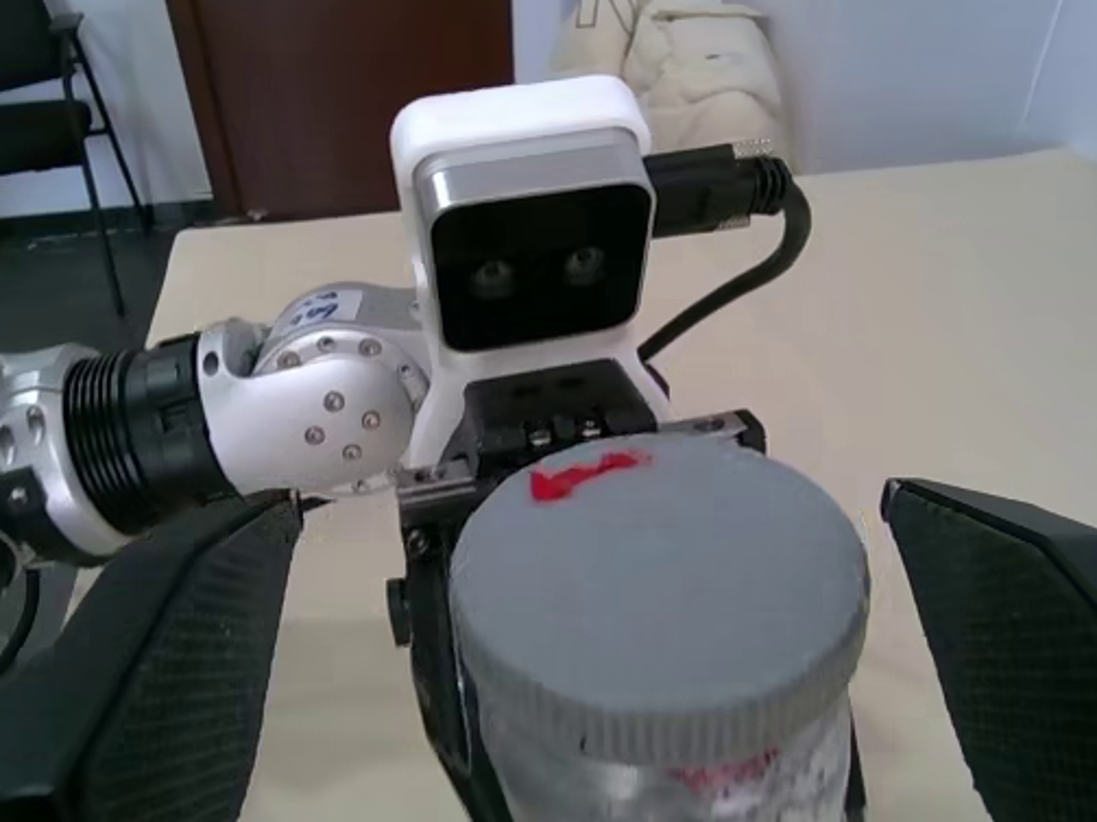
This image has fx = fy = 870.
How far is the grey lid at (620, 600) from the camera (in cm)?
8.6
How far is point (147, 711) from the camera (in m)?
0.064
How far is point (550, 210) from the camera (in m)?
0.143
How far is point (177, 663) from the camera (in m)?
0.070
